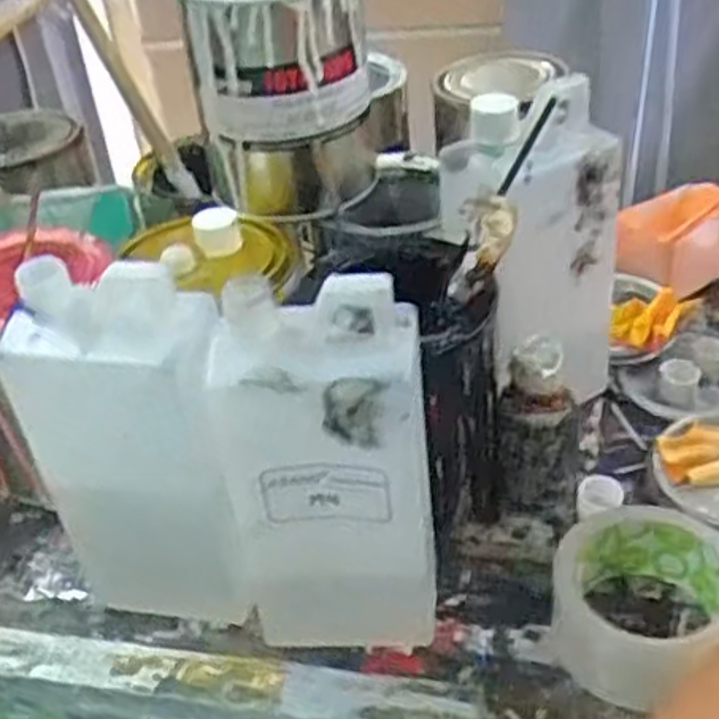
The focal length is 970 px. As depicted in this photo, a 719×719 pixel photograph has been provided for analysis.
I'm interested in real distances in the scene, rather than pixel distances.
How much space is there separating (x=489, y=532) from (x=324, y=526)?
0.133 metres

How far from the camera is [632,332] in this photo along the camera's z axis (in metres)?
0.688

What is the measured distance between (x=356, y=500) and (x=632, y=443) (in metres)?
0.261

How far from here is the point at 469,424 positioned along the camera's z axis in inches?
21.20

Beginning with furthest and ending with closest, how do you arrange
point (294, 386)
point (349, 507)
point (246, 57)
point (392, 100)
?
point (392, 100)
point (246, 57)
point (349, 507)
point (294, 386)

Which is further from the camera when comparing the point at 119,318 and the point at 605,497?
the point at 605,497

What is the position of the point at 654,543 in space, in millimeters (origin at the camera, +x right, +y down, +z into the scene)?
(165, 103, 541)

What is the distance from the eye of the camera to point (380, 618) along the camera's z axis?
0.522 m

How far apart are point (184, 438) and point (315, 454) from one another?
0.062m

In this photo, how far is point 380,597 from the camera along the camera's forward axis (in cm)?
51.1

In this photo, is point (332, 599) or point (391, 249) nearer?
point (332, 599)

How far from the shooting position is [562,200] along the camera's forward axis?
54.6 cm

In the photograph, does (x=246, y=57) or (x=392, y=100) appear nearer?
(x=246, y=57)

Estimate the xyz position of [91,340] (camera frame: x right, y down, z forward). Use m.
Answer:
(-0.123, -0.009, 0.451)

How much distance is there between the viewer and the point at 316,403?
428 millimetres

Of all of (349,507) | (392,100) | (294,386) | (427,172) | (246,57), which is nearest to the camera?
(294,386)

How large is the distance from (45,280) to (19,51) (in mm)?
1762

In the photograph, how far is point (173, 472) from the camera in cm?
47.8

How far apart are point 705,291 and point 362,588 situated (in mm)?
448

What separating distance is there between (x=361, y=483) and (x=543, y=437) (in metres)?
0.139

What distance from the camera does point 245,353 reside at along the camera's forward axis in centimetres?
43.6

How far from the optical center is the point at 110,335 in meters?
0.451

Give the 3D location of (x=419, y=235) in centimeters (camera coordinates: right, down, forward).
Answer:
(3.6, -7.5, 58.2)
